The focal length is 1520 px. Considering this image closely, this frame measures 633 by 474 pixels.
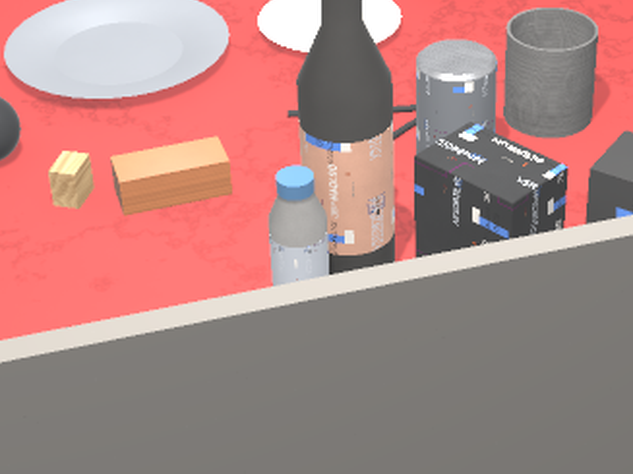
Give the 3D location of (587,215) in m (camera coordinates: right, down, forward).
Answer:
(0.239, -0.019, 1.329)

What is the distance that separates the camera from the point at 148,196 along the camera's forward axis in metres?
1.38

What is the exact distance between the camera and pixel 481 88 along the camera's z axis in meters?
1.36

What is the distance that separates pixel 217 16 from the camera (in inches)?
65.00

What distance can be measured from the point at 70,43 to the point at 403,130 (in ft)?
1.31

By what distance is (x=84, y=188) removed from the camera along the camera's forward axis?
4.598ft

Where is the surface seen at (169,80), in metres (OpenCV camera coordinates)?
(-0.149, -0.159, 1.552)

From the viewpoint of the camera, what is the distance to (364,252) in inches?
49.51

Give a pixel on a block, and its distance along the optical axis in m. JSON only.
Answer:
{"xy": [70, 178], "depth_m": 1.379}

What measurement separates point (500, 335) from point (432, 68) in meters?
0.44

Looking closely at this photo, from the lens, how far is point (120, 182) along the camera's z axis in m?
1.36

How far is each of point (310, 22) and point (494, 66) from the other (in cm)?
35.0

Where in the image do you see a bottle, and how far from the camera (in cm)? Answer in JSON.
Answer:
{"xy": [297, 229], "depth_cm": 119.7}

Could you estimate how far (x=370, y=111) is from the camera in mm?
1181

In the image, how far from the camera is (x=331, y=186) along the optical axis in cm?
121.9
